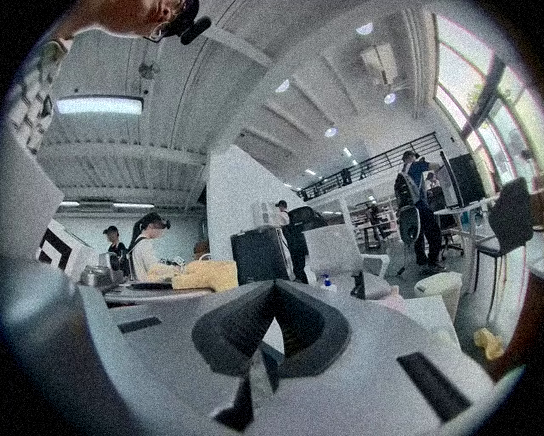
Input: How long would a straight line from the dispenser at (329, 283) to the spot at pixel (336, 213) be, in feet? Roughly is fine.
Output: about 19 ft
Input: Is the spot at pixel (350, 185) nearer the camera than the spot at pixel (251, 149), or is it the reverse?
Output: the spot at pixel (350, 185)
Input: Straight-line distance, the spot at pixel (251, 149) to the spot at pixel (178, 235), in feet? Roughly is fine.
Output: about 16 ft
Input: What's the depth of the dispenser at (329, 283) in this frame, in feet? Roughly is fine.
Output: about 2 ft
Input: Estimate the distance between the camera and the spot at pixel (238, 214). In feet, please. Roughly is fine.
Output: about 9 ft
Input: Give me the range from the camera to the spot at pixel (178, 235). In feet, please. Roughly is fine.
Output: about 12 ft
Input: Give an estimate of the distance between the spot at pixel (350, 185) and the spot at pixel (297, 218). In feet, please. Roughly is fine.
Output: about 16 ft
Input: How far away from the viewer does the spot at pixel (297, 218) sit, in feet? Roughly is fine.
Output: about 4 ft
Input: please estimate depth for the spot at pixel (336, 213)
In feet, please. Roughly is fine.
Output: about 19 ft
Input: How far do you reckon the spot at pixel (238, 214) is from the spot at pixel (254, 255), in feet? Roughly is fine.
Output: about 5 ft
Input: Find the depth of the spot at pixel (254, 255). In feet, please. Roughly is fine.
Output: about 5 ft
